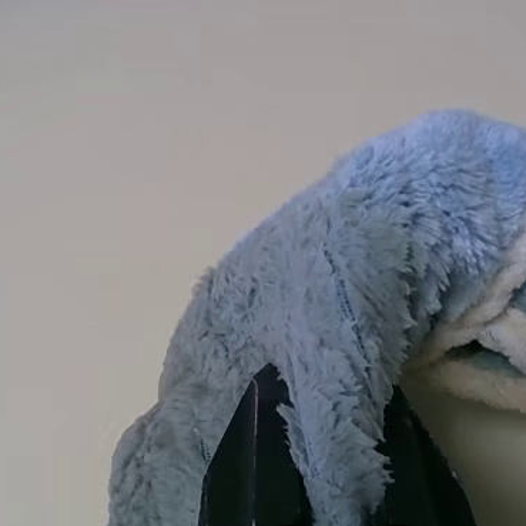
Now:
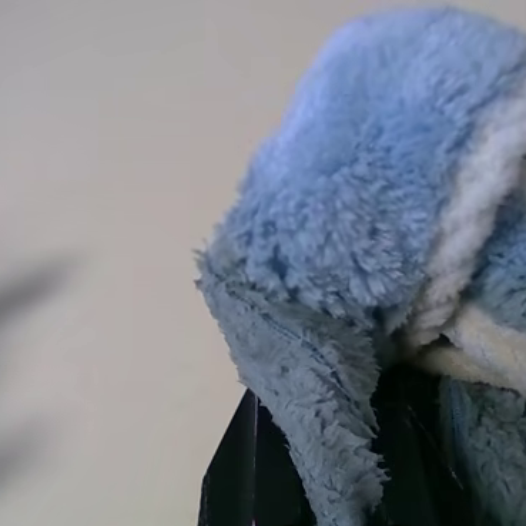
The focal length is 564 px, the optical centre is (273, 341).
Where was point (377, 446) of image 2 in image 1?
on the gripper
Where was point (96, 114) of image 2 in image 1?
out of view
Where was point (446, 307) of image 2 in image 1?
moved
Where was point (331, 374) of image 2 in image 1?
moved
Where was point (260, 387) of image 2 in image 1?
moved
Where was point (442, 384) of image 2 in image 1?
moved
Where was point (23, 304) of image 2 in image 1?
out of view
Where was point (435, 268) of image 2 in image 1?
moved
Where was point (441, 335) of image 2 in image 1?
moved
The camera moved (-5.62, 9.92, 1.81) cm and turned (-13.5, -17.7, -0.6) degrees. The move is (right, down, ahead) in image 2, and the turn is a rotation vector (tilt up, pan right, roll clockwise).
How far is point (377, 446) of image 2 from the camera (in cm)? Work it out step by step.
Same point in image 1: it moves with the camera, so can't triangulate
Depth ≈ 8.8 cm
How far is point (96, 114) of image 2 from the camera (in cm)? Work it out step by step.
Same point in image 1: out of view, so can't triangulate
Depth ≈ 31.0 cm
